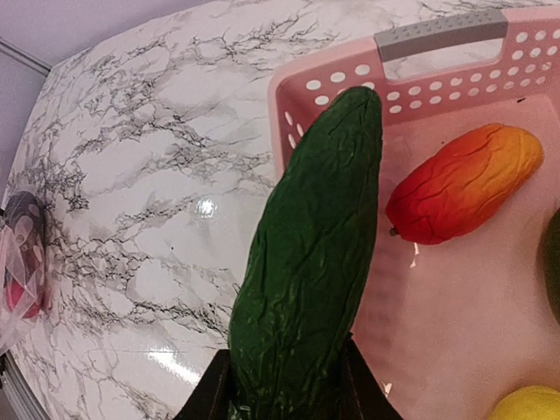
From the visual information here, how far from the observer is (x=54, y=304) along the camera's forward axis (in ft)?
1.170

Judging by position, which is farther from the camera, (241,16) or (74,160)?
(74,160)

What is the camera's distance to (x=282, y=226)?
82mm

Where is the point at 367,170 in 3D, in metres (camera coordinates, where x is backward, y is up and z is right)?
(-0.088, 0.011, 0.029)

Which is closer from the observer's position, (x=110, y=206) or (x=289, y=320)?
(x=289, y=320)

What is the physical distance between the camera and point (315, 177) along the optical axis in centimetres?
8.5

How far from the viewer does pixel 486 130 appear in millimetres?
137

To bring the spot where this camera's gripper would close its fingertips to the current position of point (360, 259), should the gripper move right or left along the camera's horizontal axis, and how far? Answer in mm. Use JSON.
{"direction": "right", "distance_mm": 23}

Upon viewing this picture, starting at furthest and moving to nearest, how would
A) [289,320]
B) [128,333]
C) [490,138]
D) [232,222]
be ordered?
[128,333] → [232,222] → [490,138] → [289,320]

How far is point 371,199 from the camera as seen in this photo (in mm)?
86

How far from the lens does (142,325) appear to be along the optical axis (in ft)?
0.883

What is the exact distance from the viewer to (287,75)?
155 mm

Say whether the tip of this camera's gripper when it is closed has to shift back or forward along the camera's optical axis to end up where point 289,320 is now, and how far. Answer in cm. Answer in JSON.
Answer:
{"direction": "back", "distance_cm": 2.2}

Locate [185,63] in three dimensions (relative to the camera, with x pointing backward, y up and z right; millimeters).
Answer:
(-333, 178, -108)

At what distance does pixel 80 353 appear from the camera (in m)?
0.309

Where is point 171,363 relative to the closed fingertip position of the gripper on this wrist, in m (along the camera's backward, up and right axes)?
(-0.151, -0.092, -0.095)

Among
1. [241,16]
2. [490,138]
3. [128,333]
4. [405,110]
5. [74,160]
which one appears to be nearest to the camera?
[490,138]

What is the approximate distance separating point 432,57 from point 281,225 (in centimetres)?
22.0

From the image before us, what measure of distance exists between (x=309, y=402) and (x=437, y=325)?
0.142m

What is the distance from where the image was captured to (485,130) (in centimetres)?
13.7

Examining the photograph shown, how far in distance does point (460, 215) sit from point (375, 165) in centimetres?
8.2

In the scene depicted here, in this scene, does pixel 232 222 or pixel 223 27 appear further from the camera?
pixel 223 27

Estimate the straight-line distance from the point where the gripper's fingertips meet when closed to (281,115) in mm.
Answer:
120

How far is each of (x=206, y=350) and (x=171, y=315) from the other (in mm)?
49

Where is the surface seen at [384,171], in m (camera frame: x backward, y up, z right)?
(-0.200, 0.025, 0.078)

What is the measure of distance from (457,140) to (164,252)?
258 mm
